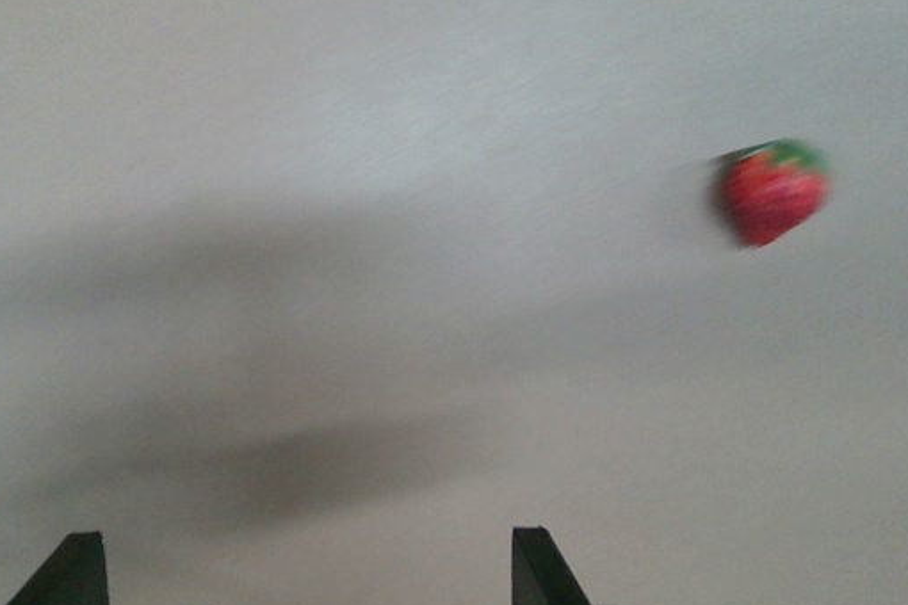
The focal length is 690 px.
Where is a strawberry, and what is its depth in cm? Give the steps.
Pixel: (775, 185)
Endpoints: (756, 148), (795, 226)
Size in pixels = sqrt((795 - 756)**2 + (226 - 148)**2) = 87 px
Actual size ~ 3.2 cm
Depth = focal length * actual size / size in pixels = 690 * 3.2 / 87 = 25.4 cm
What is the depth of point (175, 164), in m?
0.255
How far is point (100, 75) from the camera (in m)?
0.249
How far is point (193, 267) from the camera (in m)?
0.261
